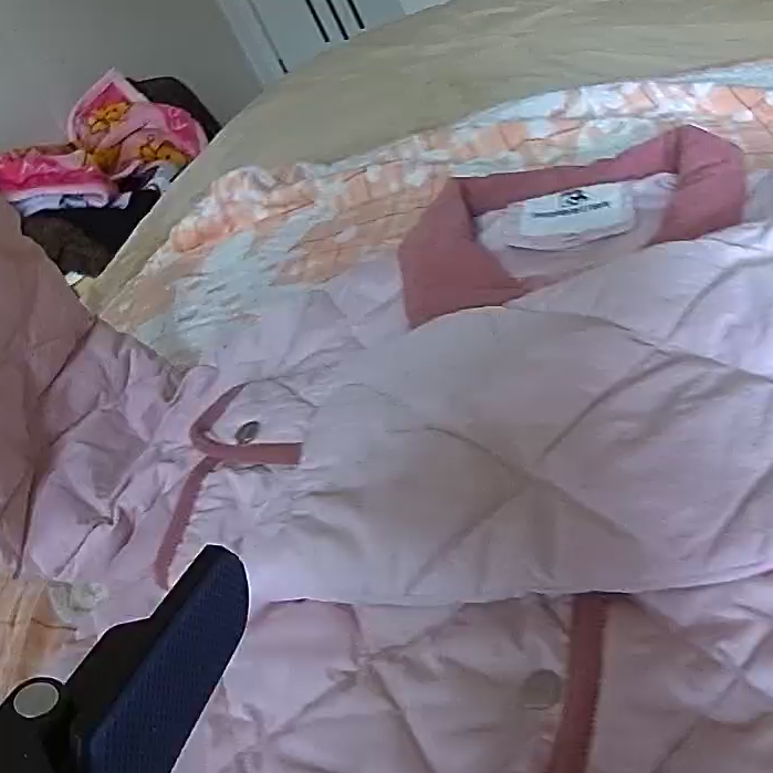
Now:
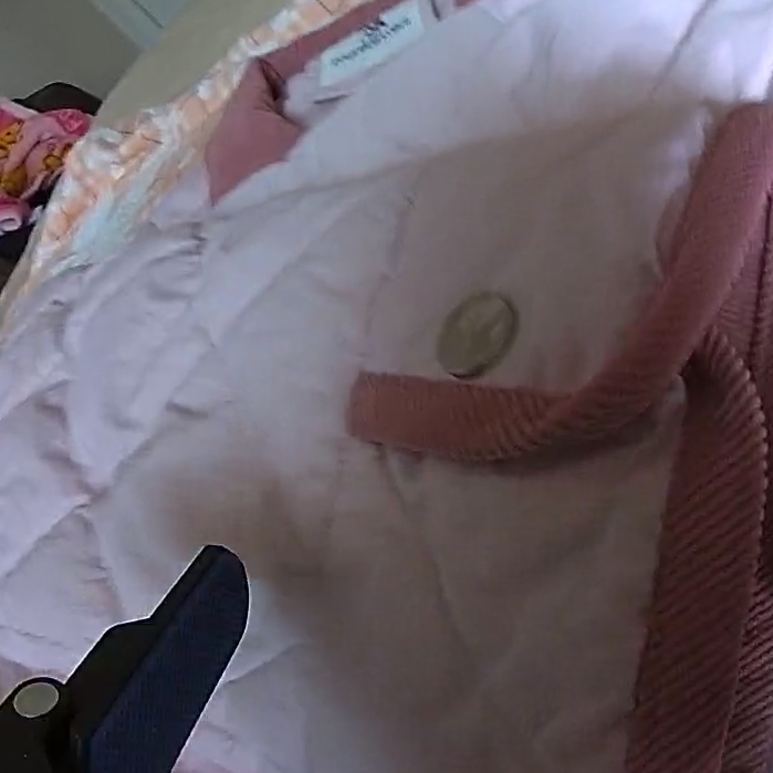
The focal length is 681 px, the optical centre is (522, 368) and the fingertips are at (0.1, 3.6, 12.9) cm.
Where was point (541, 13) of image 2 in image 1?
[756, 276]
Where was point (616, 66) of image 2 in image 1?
out of view
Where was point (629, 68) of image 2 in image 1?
out of view
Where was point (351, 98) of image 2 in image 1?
[578, 277]
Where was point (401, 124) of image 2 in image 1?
[628, 320]
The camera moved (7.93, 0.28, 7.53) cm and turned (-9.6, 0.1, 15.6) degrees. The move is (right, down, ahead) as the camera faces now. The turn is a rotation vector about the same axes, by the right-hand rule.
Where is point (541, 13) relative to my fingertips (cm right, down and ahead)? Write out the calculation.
Match in image 1: (756, 276)
Lens distortion: too large to triangulate
Depth ≈ 20.2 cm
Right of the camera ≈ 0.6 cm
Down from the camera ≈ -11.7 cm
From the fingertips = (right, down, depth) − fingertips = (0.6, -11.7, 20.2) − (0.1, 3.6, 12.9) = (0.5, -15.3, 7.3) cm
Is that point where the fingertips would close? no
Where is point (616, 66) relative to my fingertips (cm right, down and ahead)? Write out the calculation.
Match in image 1: out of view, so can't triangulate
Depth ≈ 17.3 cm
Right of the camera ≈ 2.6 cm
Down from the camera ≈ -8.3 cm
From the fingertips = (right, down, depth) − fingertips = (2.6, -8.3, 17.3) − (0.1, 3.6, 12.9) = (2.5, -11.9, 4.4) cm
Is that point where the fingertips would close? no
